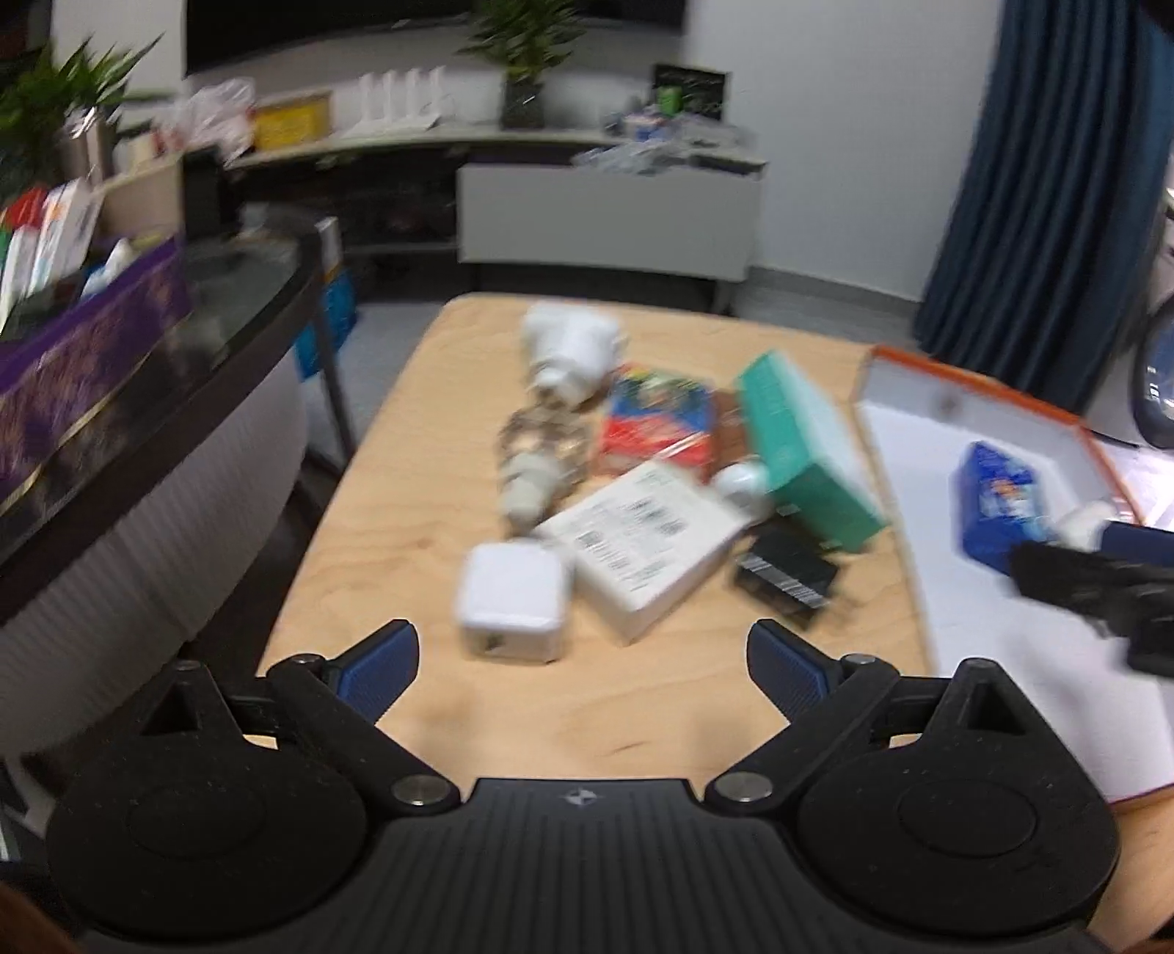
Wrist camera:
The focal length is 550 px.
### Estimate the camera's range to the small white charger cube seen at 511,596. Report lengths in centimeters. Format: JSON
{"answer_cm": 20.8}

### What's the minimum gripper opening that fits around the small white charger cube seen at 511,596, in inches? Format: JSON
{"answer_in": 1.7}

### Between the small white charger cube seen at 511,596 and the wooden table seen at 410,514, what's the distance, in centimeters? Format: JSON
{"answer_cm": 9.3}

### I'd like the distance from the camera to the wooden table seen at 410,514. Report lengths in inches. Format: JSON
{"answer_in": 10.7}

